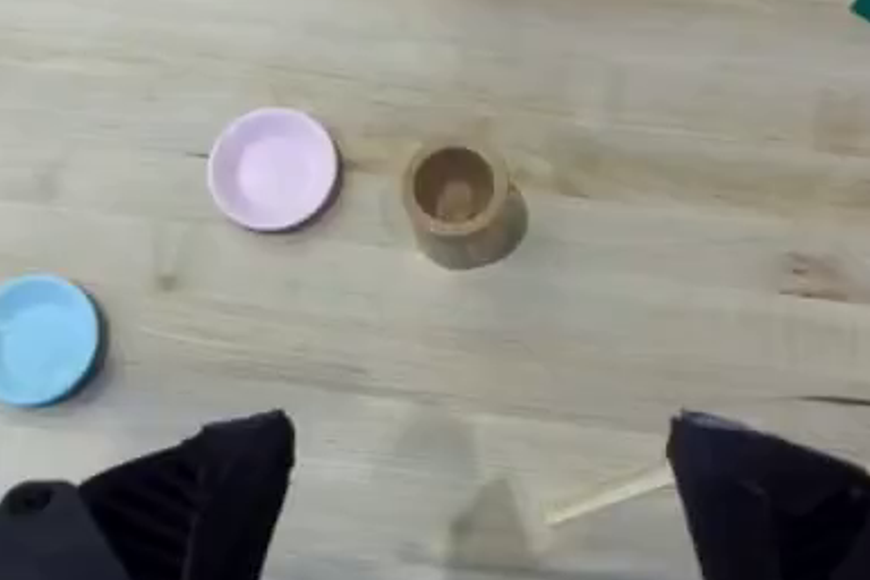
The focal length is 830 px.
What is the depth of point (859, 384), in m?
0.47
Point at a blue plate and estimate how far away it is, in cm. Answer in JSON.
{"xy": [37, 318], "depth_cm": 49.9}
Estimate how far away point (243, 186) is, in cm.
50.7
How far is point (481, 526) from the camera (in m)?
0.47
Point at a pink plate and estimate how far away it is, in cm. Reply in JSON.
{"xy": [273, 171], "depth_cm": 50.7}
